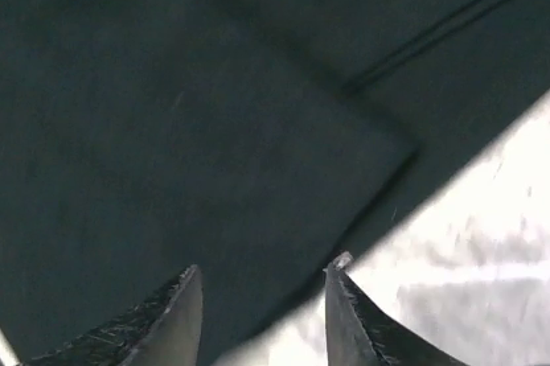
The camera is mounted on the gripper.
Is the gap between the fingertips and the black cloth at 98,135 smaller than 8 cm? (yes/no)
no

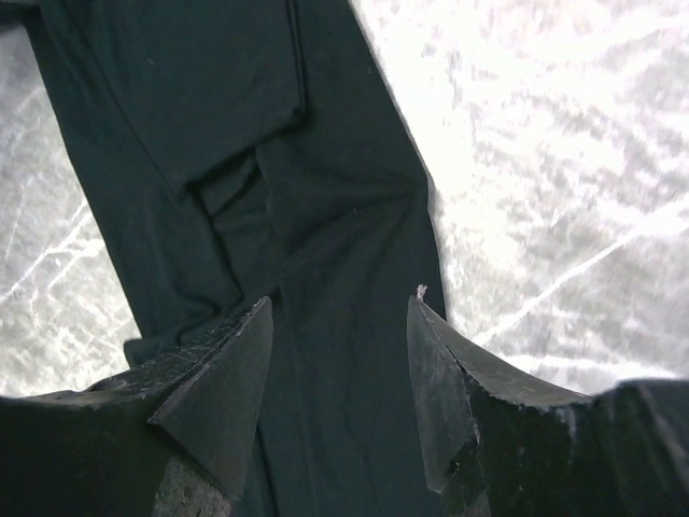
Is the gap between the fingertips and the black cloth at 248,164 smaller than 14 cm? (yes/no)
no

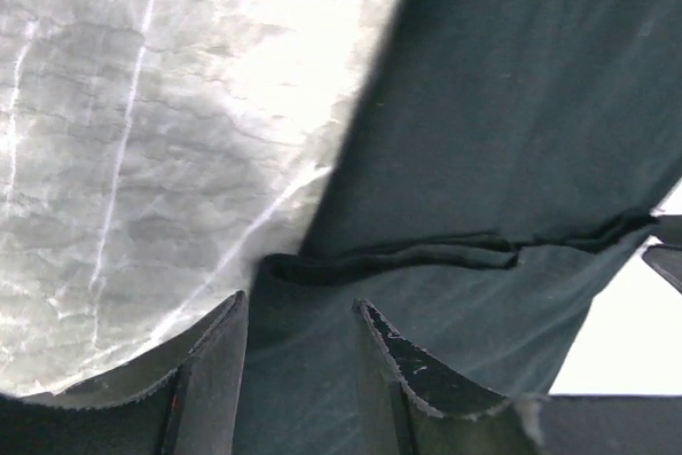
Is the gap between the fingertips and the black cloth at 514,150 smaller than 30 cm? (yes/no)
yes

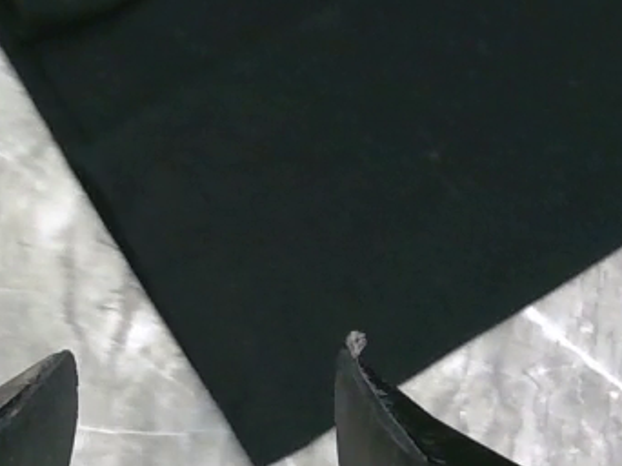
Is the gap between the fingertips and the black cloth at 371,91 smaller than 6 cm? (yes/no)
no

